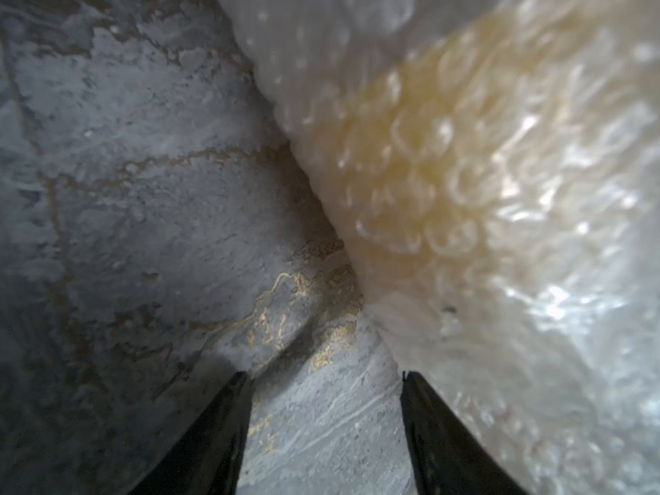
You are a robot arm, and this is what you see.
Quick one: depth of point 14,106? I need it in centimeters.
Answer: 6.7cm
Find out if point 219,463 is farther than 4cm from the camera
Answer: yes
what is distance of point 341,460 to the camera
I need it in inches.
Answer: 5.1in
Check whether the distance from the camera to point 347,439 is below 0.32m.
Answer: yes
